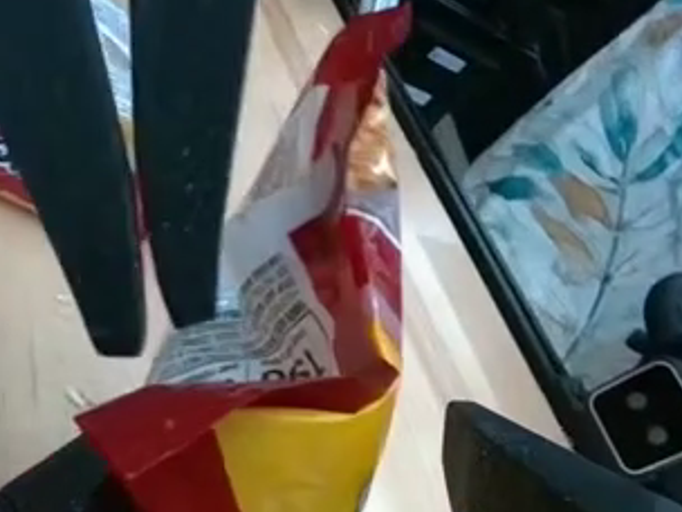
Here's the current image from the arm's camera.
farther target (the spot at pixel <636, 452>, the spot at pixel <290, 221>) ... spot at pixel <636, 452>
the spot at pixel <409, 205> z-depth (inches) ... 16
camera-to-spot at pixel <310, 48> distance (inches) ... 19
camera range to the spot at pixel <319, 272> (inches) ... 3
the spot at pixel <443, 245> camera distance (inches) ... 16
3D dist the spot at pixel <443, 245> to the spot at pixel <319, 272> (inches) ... 13
